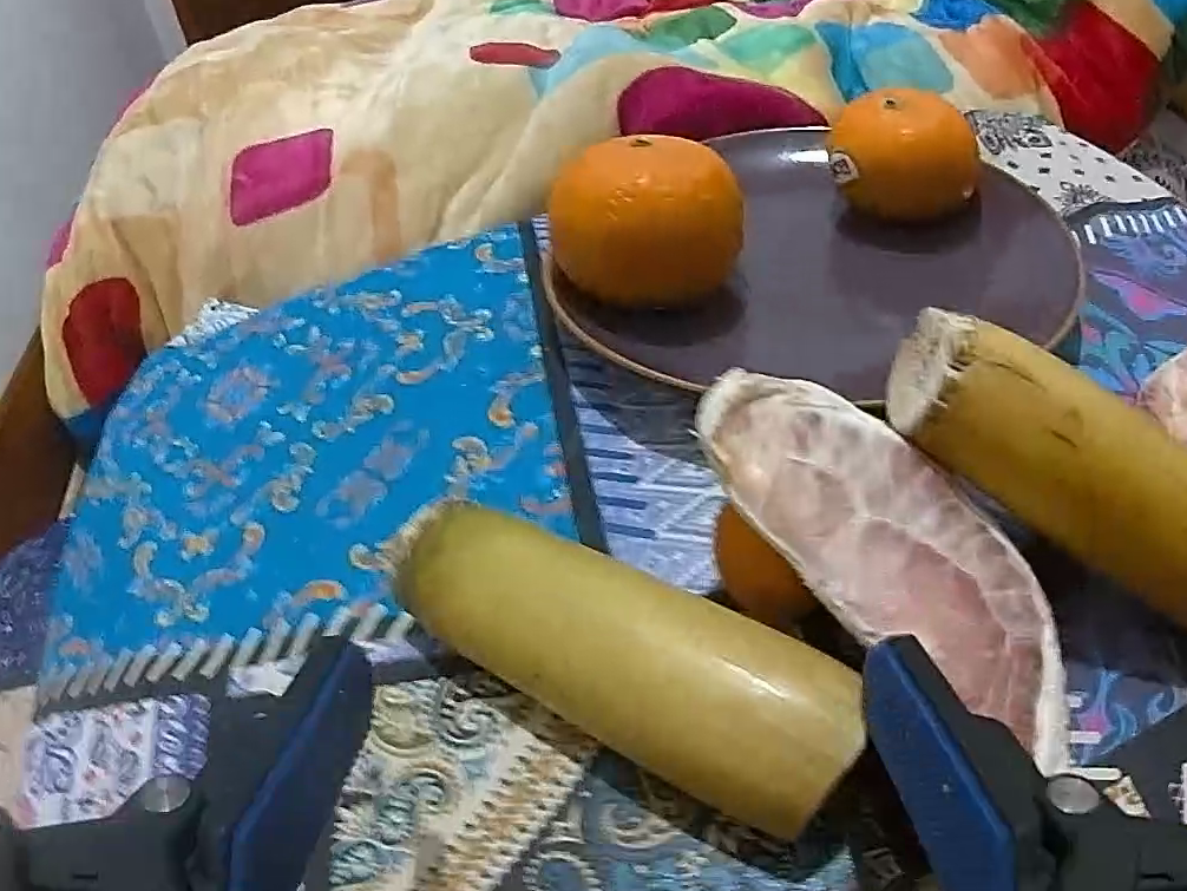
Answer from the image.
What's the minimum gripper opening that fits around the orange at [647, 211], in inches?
2.5 inches
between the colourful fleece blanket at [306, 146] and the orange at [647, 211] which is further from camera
the colourful fleece blanket
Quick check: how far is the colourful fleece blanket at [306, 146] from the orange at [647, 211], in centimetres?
41.8 centimetres
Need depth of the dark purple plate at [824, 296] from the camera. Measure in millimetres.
243 millimetres
